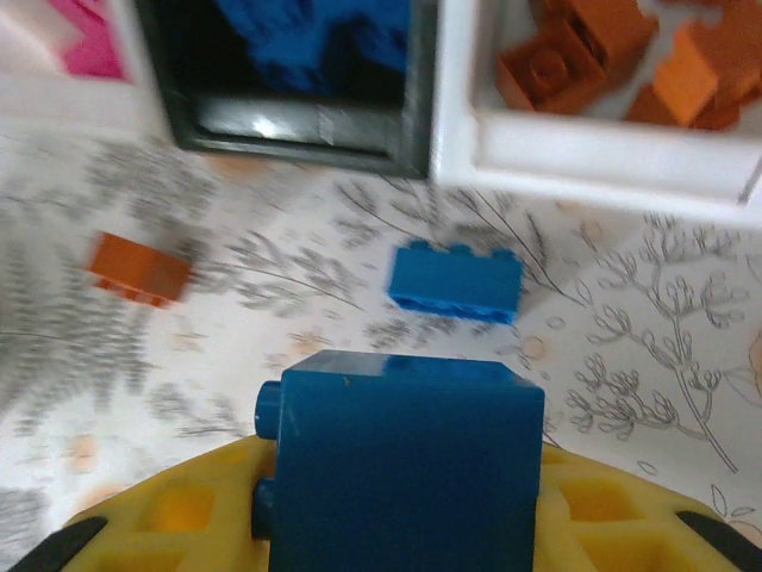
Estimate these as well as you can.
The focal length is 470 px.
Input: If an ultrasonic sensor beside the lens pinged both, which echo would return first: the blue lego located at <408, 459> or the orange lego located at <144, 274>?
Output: the blue lego
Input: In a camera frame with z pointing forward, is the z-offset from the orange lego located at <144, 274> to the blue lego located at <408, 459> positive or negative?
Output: negative
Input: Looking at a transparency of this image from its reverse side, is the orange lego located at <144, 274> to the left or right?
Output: right
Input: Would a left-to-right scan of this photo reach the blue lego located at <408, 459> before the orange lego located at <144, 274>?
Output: no
